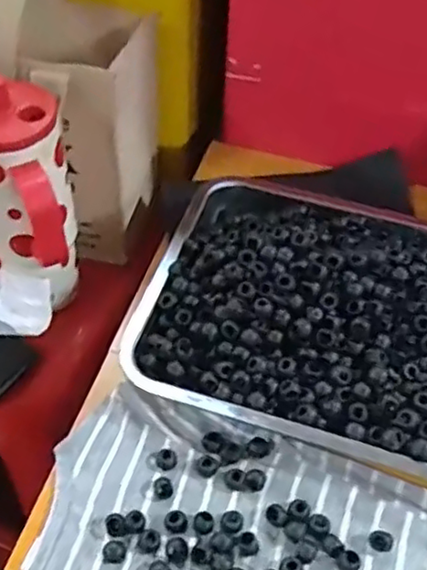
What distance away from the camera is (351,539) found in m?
0.449

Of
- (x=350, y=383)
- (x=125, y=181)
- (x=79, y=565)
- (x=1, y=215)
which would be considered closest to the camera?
(x=79, y=565)

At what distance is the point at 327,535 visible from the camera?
440mm

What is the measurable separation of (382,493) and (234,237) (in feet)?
0.756

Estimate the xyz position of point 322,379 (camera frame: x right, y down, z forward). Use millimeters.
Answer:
(79, 69, 482)

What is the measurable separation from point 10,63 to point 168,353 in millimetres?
290

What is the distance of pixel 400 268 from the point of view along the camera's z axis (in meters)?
0.519

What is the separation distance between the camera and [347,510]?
0.460 meters

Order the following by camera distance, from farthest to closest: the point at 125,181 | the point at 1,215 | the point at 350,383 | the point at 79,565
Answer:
the point at 125,181, the point at 1,215, the point at 350,383, the point at 79,565

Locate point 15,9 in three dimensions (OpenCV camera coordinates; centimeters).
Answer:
(-16.4, -22.7, 56.0)

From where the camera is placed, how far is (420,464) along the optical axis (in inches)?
17.83

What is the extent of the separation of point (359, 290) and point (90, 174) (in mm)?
288

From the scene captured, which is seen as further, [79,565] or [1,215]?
[1,215]

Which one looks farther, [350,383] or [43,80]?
[43,80]

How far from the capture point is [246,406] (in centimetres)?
48.3

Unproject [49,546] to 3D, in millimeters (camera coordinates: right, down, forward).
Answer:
(-112, 178, 436)

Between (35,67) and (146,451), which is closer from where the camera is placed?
(146,451)

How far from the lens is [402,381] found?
1.595ft

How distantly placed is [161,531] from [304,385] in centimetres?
14.5

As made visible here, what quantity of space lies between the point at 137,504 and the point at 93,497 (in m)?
0.033

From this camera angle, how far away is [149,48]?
640 millimetres

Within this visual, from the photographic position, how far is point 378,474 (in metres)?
0.479

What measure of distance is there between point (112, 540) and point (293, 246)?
0.838 feet
